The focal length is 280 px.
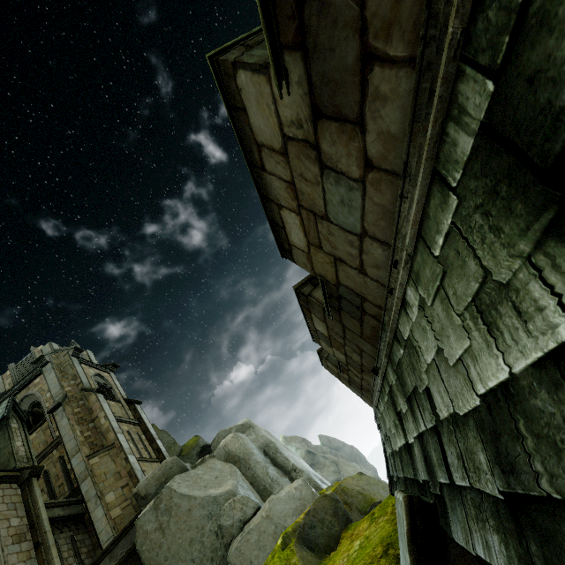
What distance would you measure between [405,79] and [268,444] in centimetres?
2393

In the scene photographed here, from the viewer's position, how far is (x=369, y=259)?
2.75 meters

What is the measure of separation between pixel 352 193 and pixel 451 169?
1.09 m

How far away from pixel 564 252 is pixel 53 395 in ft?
85.6

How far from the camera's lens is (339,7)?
1.36 meters

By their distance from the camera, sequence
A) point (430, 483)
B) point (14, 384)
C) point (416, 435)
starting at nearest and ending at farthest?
1. point (430, 483)
2. point (416, 435)
3. point (14, 384)

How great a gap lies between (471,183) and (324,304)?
3.63 m

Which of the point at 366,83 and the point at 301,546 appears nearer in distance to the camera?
the point at 366,83

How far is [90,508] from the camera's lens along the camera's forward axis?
47.9 feet

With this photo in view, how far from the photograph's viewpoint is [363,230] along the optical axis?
251cm

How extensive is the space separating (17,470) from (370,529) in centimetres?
1664

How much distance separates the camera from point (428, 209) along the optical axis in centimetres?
148

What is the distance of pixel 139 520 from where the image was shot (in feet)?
43.1

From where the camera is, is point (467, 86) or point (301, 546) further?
point (301, 546)

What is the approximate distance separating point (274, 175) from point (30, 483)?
18893 mm

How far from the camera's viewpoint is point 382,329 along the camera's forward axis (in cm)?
362

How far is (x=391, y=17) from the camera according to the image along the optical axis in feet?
4.09

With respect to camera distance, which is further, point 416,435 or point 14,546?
point 14,546

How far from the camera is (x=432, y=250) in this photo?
5.11 feet

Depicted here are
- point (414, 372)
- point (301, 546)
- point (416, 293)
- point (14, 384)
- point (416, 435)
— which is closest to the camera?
point (416, 293)

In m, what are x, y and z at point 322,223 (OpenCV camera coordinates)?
(0.41, -0.60, 2.89)

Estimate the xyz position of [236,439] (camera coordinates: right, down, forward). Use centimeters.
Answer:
(-312, 1056, 1903)

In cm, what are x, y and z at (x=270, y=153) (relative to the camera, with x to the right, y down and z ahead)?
(-11, -122, 265)
